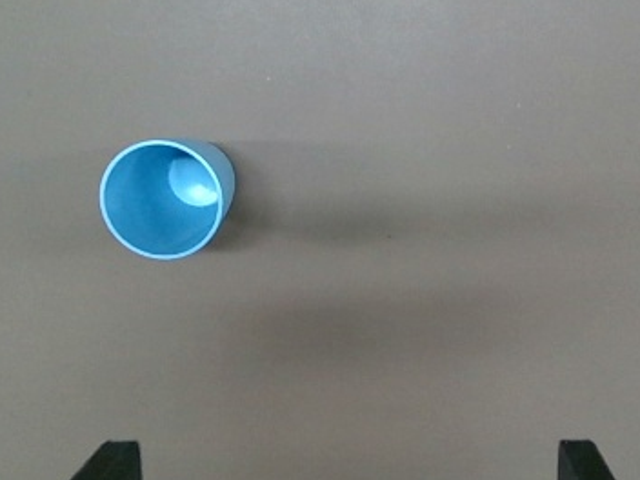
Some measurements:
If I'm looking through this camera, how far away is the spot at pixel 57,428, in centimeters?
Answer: It's 64.1 centimeters away.
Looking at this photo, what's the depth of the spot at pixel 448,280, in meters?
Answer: The camera is 0.581 meters from the spot at pixel 448,280.
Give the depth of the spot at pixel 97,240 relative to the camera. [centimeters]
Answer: 59.2 centimeters or so.
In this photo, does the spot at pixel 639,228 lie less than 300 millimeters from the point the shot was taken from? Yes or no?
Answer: no
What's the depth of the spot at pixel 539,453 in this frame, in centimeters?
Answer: 61.9 centimeters from the camera.
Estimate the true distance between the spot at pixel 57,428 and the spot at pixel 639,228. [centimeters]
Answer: Somewhere around 52.1 centimeters.
